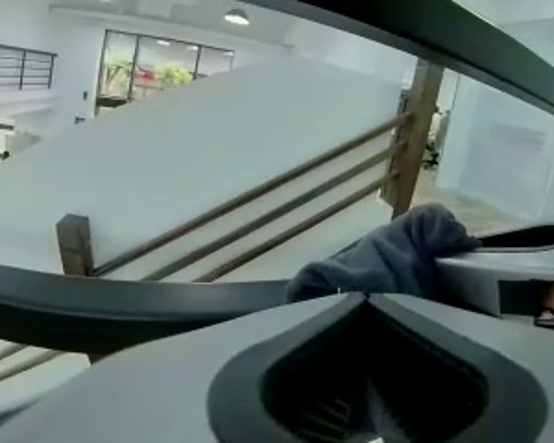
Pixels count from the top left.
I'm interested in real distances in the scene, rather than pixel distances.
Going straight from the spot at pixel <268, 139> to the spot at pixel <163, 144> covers 0.6 m.
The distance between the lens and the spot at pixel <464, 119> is 2.7 m.
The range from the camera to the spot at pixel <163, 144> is 1.5 m.
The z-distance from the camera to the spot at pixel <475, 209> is 2.4 m.
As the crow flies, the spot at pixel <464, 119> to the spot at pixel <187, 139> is 3.1 m.
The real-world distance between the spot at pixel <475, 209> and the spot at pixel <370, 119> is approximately 1.8 m.
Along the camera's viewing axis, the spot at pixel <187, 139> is 1.5 m out.
